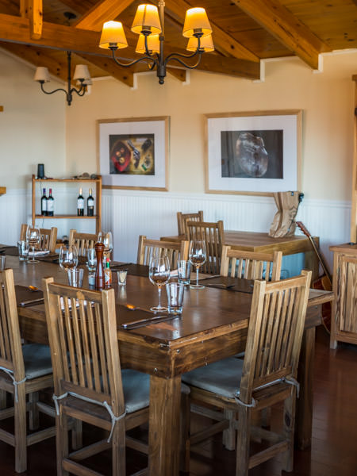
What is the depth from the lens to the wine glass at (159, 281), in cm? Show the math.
Edge pixels: (159, 257), (159, 312)
Real size across the line of sight ≈ 26.5 cm
Size in pixels = 312 - 257 = 55 px
Focal length ≈ 650 px
Distance = focal length · real size / size in pixels = 650 · 26.5 / 55 = 313.2 cm
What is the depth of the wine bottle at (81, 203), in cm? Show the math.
Edge pixels: (80, 187), (80, 216)
Real size across the line of sight ≈ 34.1 cm
Size in pixels = 216 - 187 = 29 px
Distance = focal length · real size / size in pixels = 650 · 34.1 / 29 = 764.3 cm
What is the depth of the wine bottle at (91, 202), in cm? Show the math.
Edge pixels: (90, 189), (90, 216)
Real size across the line of sight ≈ 32.9 cm
Size in pixels = 216 - 189 = 27 px
Distance = focal length · real size / size in pixels = 650 · 32.9 / 27 = 792.0 cm
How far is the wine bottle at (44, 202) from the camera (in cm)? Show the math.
Edge pixels: (44, 188), (43, 216)
Real size across the line of sight ≈ 32.8 cm
Size in pixels = √((44 - 43)² + (216 - 188)²) = 28 px
Distance = focal length · real size / size in pixels = 650 · 32.8 / 28 = 761.4 cm
